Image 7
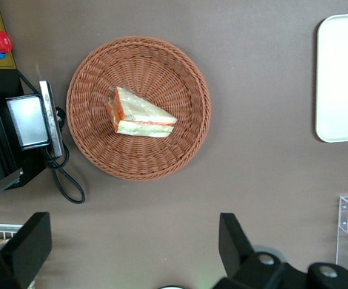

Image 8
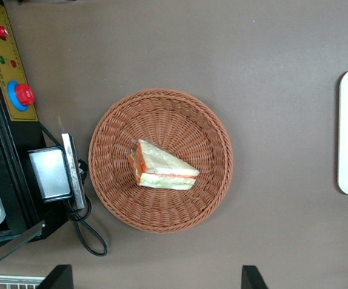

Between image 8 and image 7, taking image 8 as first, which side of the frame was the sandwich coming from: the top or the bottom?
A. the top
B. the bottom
B.
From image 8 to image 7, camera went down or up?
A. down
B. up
A.
